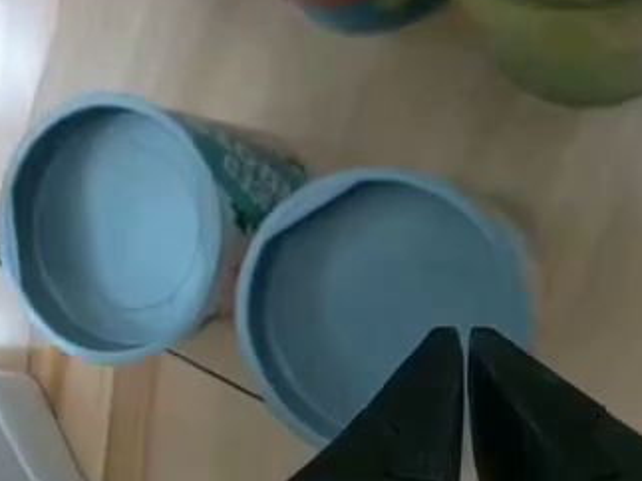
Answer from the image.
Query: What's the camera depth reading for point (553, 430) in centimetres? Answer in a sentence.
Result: The distance between the lens and point (553, 430) is 6.6 cm.
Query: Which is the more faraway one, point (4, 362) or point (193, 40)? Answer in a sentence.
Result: Between point (4, 362) and point (193, 40), the one lying at greater depth is point (4, 362).
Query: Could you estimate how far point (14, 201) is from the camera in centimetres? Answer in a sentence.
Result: The estimated depth of point (14, 201) from the camera is 18.1 cm.
